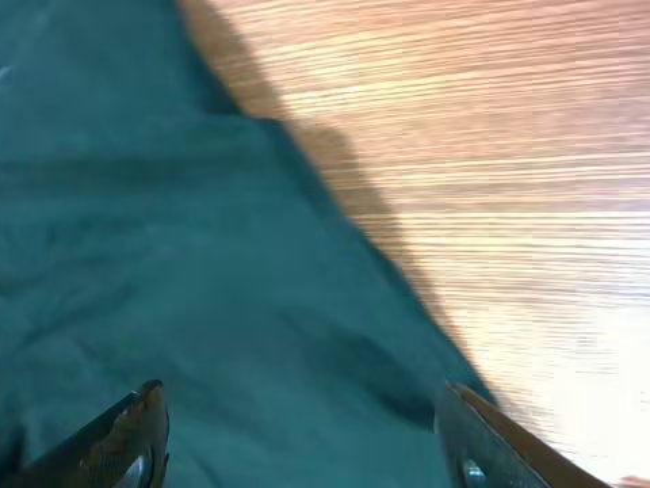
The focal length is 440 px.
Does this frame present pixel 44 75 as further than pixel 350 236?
Yes

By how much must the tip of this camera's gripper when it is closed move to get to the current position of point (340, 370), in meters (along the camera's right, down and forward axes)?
(0.011, 0.033, 0.139)

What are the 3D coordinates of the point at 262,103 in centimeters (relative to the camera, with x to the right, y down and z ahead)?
(-3.6, -7.9, 24.6)

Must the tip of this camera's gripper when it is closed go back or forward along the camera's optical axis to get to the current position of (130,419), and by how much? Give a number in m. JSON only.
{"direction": "back", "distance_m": 0.022}

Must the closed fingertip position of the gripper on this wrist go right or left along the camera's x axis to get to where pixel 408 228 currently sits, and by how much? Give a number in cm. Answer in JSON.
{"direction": "right", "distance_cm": 4.6}

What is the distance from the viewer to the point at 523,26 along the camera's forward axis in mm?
214

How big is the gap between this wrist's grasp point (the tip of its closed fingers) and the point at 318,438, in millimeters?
159

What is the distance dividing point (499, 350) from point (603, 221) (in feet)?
0.257

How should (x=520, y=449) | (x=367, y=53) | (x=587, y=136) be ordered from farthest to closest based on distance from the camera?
(x=367, y=53), (x=587, y=136), (x=520, y=449)

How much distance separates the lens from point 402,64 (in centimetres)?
22.8

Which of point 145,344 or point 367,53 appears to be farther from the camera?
point 145,344

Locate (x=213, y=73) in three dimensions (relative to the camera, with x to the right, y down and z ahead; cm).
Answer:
(-6.5, -9.8, 25.1)

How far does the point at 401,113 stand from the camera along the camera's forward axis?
22.9 centimetres

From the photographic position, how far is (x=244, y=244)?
0.802ft

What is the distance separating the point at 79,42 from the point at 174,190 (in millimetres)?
112

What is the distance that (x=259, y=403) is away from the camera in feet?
0.801

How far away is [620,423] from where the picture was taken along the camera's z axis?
20.9 cm

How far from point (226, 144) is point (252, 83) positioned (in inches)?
1.49

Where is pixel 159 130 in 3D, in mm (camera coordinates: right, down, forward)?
(-98, -67, 255)

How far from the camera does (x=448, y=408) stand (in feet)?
0.298

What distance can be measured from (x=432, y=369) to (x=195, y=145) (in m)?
0.178

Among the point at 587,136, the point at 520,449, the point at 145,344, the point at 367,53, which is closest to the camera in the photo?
the point at 520,449

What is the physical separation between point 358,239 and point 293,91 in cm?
8.9

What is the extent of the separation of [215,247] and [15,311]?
153mm

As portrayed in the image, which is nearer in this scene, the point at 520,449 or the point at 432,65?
the point at 520,449

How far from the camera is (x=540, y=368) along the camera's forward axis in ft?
0.711

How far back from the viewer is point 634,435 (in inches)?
8.21
